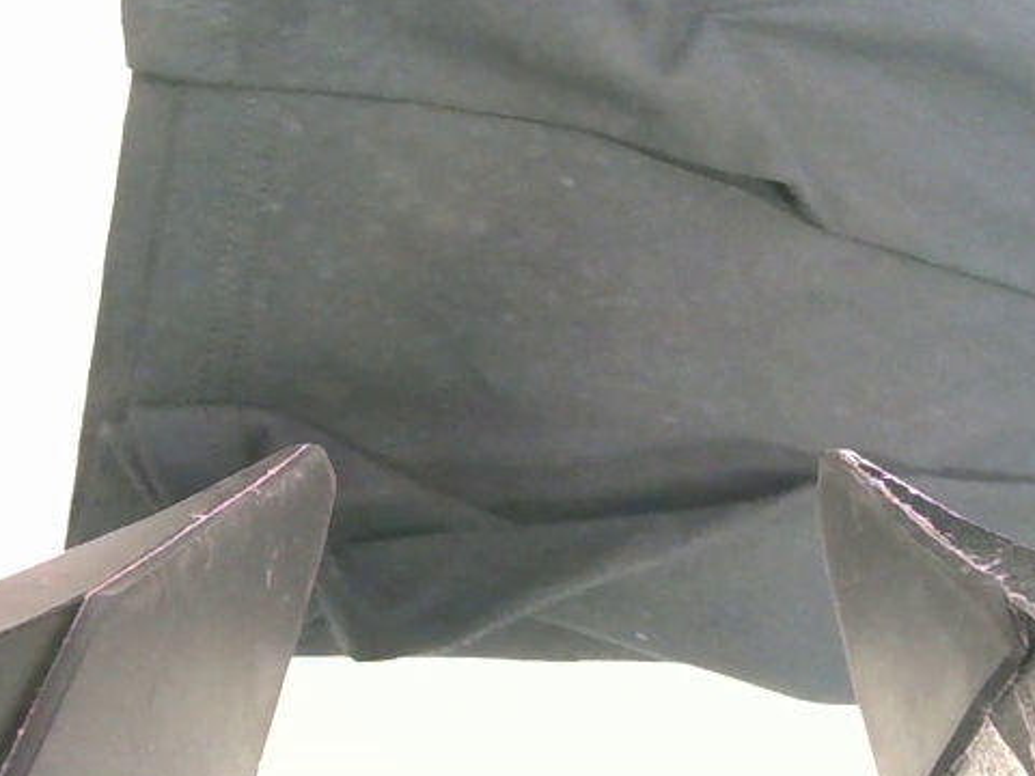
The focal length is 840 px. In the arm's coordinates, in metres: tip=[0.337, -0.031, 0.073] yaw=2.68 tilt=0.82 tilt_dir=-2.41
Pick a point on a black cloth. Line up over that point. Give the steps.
Black cloth: at (596, 164)
Spot straight below the gripper: (484, 404)
Error right in the image ≈ 0.028 m
Error up in the image ≈ 0.060 m
Image right, in the arm's axes = (cos(yaw), sin(yaw)) = (cos(2.68), sin(2.68)) = (-0.895, 0.445)
Image up, in the arm's axes = (-sin(yaw), cos(yaw)) = (-0.445, -0.895)
Move = error right * image right + error up * image up = 0.028 * (-0.895, 0.445) + 0.060 * (-0.445, -0.895) = (-0.052, -0.041) m
Target = tip + move = (0.337, -0.031) + (-0.052, -0.041) = (0.285, -0.072) m
Length of the move = sqrt((-0.052)^2 + (-0.041)^2) = 0.066 m
Lined up already (within 0.02 m)? 0.066 >= 0.02, so no
